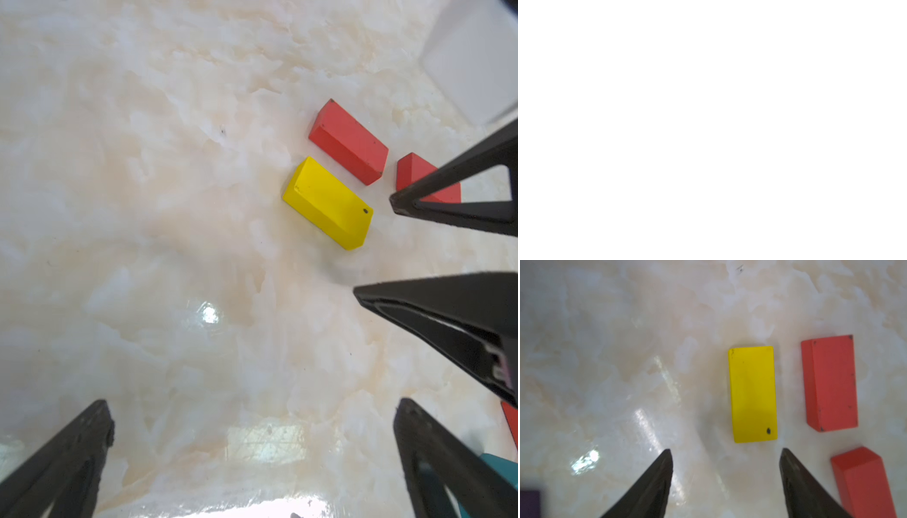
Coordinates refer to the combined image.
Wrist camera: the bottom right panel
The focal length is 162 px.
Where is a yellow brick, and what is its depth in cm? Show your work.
Position in the image: (752, 394)
Endpoints: (750, 347), (756, 442)
Span in pixels = sqrt((756 - 750)**2 + (442 - 347)**2) = 95 px
Real span ~ 5.8 cm
Depth = focal length * real span / span in pixels = 162 * 5.8 / 95 = 9.9 cm
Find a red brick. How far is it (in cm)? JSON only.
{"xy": [830, 382], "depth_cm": 10.8}
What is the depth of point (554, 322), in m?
0.111
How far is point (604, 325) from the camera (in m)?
0.113
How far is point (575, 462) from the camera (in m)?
0.116
